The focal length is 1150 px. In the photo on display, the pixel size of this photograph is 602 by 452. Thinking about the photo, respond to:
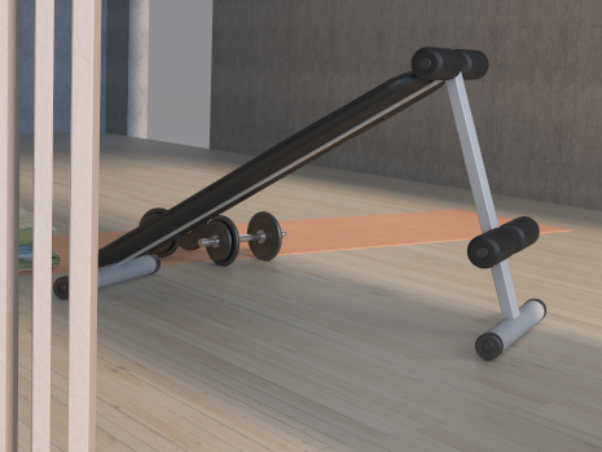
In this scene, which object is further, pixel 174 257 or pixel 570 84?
pixel 570 84

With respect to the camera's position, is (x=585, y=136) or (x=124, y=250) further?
(x=585, y=136)

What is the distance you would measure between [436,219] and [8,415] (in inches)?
177

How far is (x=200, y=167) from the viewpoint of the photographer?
736 centimetres

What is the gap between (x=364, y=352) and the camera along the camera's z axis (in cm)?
283

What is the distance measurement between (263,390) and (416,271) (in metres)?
1.56

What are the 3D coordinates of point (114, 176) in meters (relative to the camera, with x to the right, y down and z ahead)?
(-1.09, -0.29, 6.66)

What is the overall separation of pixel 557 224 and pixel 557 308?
1.87 metres

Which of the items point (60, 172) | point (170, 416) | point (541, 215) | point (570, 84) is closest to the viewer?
point (170, 416)

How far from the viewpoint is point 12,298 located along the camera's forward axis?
854mm

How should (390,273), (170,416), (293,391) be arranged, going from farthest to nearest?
1. (390,273)
2. (293,391)
3. (170,416)

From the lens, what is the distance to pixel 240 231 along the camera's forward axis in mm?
4708

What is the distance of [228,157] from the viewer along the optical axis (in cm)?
819

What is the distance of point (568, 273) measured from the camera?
401cm

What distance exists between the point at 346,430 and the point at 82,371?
142 cm

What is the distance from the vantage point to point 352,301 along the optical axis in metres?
3.43

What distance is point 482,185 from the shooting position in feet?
9.74

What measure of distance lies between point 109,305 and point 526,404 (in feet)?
4.28

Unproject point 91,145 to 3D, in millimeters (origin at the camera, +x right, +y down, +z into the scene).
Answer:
(-156, -60, 847)

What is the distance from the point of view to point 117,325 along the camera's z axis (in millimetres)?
3016

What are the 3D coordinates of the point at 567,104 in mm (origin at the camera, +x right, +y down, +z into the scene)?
(1363, -625, 5911)

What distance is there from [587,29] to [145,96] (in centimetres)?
517
